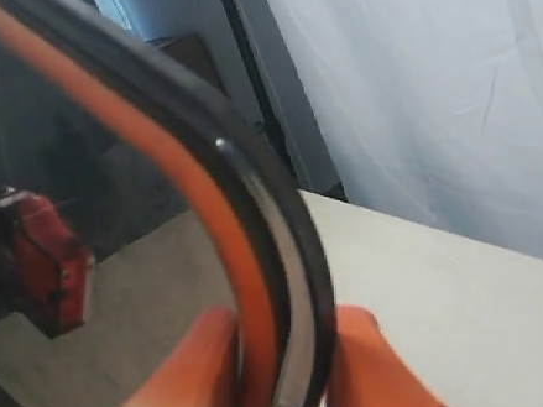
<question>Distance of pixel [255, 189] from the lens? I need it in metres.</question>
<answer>0.085</answer>
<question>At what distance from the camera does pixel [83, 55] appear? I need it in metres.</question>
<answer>0.089</answer>
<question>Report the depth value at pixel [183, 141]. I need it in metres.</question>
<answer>0.086</answer>
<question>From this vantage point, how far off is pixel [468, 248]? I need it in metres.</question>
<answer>0.590</answer>
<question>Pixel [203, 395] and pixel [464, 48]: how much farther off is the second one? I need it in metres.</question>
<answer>0.525</answer>
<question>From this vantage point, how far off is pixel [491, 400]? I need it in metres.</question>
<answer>0.415</answer>
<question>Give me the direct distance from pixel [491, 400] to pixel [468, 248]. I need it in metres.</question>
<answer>0.201</answer>
